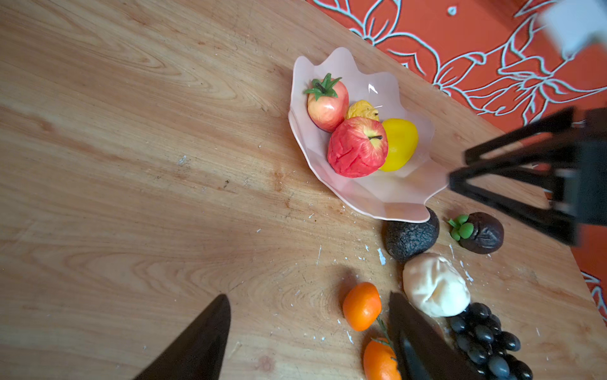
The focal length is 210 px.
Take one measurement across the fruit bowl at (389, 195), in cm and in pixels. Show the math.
Real size ≈ 24.0 cm
Opposite edges: (300, 56), (428, 218)
Apparent size = √((428 - 300)² + (218 - 56)²) = 206 px
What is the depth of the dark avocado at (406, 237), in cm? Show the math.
Real size ≈ 7.0 cm
Opposite edges: (384, 245), (438, 226)
Apparent size = √((438 - 384)² + (245 - 226)²) = 57 px
Depth = focal length · real size / apparent size = 210 · 7.0 / 57 = 25.8 cm
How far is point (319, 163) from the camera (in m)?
0.268
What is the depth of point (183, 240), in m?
0.194
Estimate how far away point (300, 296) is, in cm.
21.8
